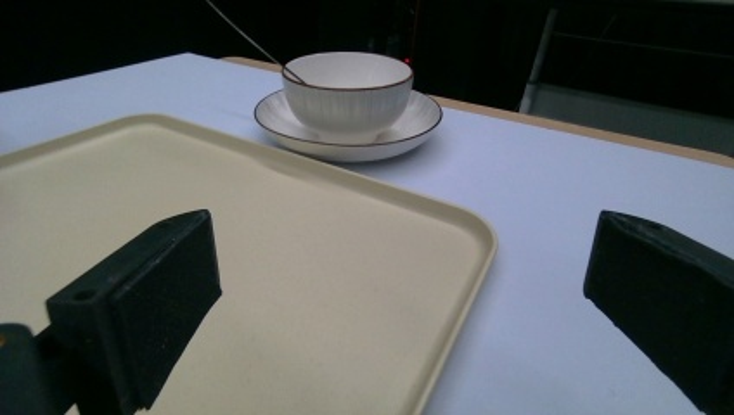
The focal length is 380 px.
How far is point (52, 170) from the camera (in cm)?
30.8
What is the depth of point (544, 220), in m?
0.274
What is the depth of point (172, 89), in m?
0.492
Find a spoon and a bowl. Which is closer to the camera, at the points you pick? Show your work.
Spoon: pixel (286, 70), depth ~ 32.5 cm
Bowl: pixel (347, 101), depth ~ 28.9 cm
Compare the depths: 28.9 < 32.5
Closer: bowl
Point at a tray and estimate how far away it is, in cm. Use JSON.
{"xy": [355, 260], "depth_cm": 23.0}
